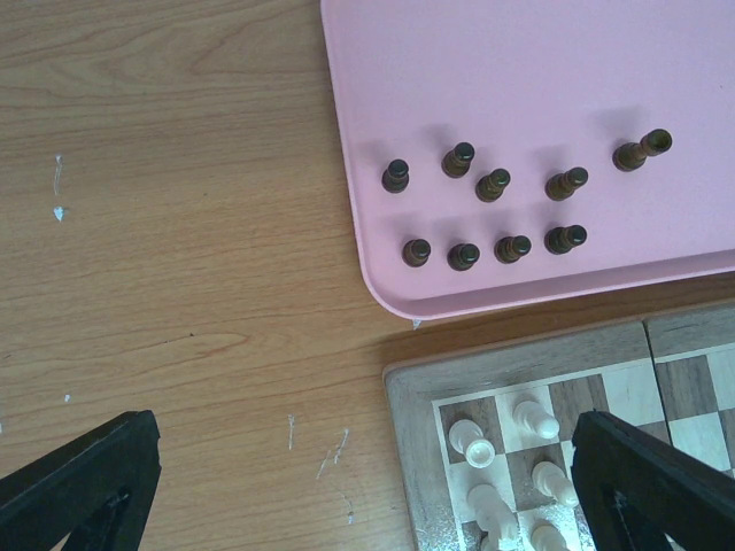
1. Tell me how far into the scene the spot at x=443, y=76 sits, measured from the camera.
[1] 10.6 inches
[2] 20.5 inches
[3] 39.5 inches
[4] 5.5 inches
1
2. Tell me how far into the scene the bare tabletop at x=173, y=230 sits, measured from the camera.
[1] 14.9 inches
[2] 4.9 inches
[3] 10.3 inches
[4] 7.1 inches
3
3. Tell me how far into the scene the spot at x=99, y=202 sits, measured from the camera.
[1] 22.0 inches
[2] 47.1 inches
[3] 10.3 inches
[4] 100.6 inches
3
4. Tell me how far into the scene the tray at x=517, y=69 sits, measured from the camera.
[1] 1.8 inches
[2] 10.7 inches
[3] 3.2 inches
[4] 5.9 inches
2
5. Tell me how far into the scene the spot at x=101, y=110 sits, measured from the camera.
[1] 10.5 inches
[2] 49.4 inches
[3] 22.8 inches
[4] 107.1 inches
1
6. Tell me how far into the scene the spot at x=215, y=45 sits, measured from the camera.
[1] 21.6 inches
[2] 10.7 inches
2
